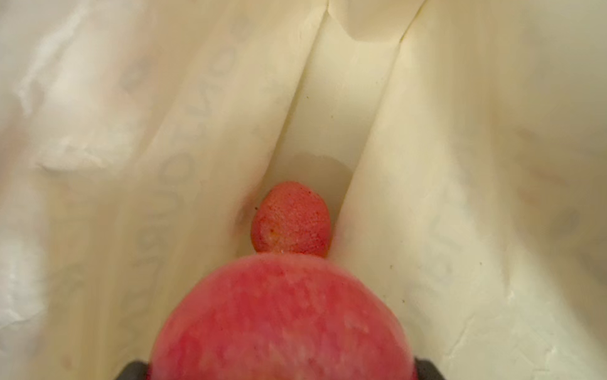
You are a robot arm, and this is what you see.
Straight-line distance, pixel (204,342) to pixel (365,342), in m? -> 0.030 m
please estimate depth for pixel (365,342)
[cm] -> 8.3 cm
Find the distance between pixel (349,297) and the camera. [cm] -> 8.9 cm
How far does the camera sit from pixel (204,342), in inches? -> 3.2 in
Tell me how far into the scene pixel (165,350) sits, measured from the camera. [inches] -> 3.3 in
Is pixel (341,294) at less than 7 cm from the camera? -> no
